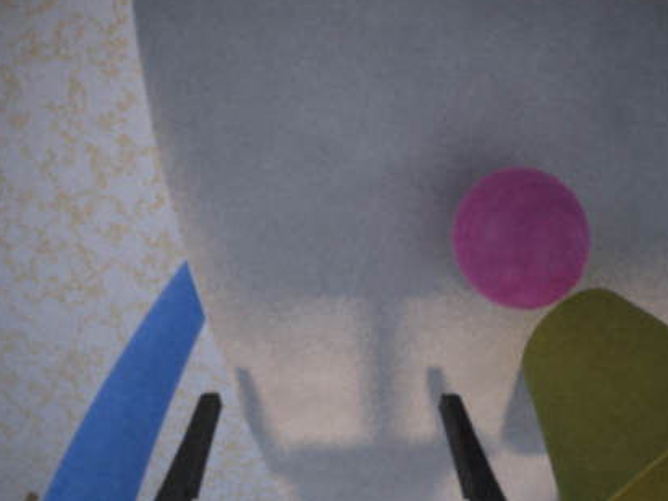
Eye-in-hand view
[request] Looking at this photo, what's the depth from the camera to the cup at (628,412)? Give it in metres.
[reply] Around 0.076 m.
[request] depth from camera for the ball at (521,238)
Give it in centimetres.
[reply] Estimated at 8.3 cm.
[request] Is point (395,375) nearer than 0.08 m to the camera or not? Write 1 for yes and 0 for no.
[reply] 0
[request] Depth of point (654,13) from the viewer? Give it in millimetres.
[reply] Around 87 mm.
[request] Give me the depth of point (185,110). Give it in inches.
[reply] That's 4.2 in.
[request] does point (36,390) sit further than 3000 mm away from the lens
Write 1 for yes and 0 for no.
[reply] 0
